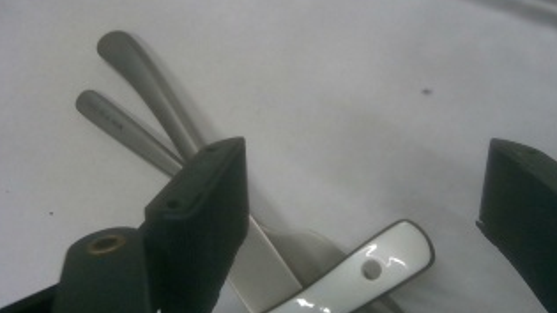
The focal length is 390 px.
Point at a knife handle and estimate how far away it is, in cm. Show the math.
Position in the image: (121, 52)
Edge pixels: (143, 99), (165, 82)
Span in the image = √((165 − 143)² + (99 − 82)²) = 28 px
Physical span ≈ 1.4 cm
Distance = focal length × physical span / span in the image = 390 × 1.4 / 28 = 19.5 cm
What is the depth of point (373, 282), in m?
0.118
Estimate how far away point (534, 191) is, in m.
0.080
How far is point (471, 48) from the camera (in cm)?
16.0
